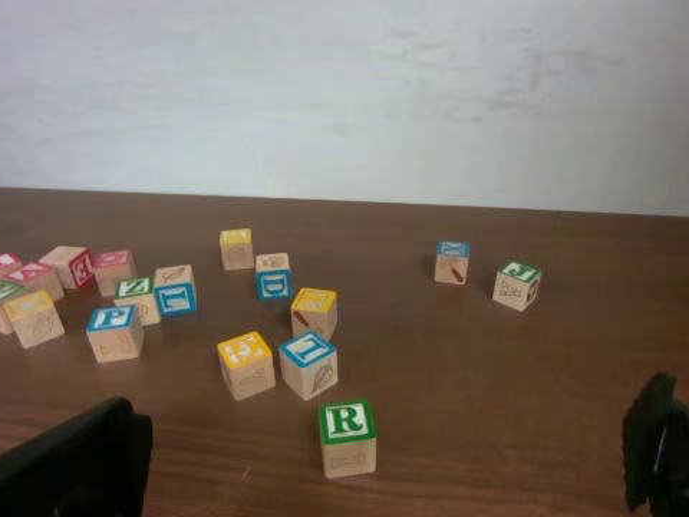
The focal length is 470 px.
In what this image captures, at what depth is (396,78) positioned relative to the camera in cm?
55.4

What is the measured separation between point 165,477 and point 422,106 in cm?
47.2

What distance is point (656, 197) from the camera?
58.4 centimetres

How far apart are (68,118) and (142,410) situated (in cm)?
48.2

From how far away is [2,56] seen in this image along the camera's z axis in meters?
0.602

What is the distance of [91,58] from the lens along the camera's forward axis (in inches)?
23.15

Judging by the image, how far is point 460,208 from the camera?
614mm

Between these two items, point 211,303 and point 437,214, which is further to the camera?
point 437,214

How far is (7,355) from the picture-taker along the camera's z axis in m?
0.377

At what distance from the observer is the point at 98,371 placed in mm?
359

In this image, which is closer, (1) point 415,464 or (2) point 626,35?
(1) point 415,464

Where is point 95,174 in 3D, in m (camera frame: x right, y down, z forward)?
(-0.352, -0.119, 0.671)

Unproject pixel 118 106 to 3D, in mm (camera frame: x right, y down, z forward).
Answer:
(-294, -198, 616)

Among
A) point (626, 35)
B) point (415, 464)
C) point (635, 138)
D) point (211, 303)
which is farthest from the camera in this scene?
point (635, 138)

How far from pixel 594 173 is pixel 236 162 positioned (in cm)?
46.9

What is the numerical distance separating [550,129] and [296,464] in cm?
48.6

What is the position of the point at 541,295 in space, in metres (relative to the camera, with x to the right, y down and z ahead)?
(0.190, 0.035, 0.439)

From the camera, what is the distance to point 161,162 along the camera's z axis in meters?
0.649

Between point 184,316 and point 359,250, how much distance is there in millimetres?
197

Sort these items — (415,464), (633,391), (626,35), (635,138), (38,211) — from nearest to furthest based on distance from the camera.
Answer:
(415,464), (633,391), (626,35), (635,138), (38,211)

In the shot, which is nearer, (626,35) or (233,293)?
(233,293)

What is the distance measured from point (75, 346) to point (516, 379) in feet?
1.145

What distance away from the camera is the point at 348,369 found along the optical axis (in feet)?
1.167
